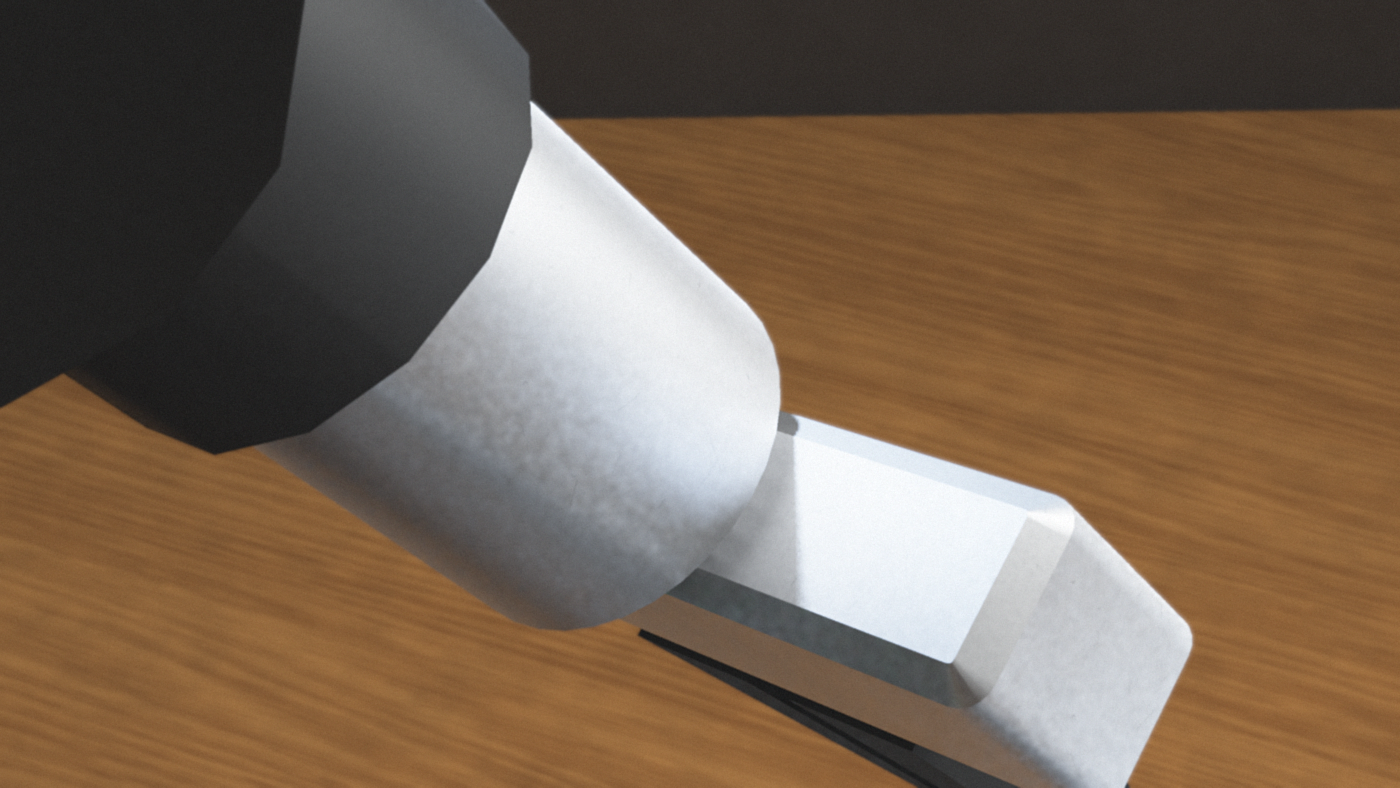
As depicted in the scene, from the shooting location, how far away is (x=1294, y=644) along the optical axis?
221.9 centimetres

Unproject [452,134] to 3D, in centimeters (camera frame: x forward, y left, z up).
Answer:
(23.8, 2.5, 2.6)

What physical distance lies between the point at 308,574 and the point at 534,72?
2.744 ft

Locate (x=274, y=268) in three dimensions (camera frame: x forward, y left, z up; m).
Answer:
(0.228, 0.041, 0.012)

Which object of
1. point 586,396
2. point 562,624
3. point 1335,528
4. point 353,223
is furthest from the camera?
point 1335,528

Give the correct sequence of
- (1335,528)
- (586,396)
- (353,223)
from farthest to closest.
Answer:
(1335,528), (586,396), (353,223)

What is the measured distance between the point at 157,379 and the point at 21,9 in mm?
60

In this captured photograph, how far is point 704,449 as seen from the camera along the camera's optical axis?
10.97 inches

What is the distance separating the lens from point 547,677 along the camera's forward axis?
216.5 centimetres

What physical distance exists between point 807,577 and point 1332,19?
2745mm

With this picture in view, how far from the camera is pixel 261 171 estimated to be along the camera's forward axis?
0.201 metres

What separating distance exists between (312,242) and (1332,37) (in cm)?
281.4

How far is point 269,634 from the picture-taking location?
220.0 cm

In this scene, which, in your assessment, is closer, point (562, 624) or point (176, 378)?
point (176, 378)

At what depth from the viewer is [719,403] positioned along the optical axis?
280mm

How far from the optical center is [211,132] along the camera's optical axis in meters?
0.197

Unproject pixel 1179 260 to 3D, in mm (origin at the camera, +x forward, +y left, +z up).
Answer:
(2699, -547, 152)

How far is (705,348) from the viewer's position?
27.9cm

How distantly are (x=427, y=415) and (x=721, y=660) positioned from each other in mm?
88

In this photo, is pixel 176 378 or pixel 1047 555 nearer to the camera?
pixel 176 378

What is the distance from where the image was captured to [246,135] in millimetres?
198

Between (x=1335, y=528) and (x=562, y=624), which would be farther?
(x=1335, y=528)
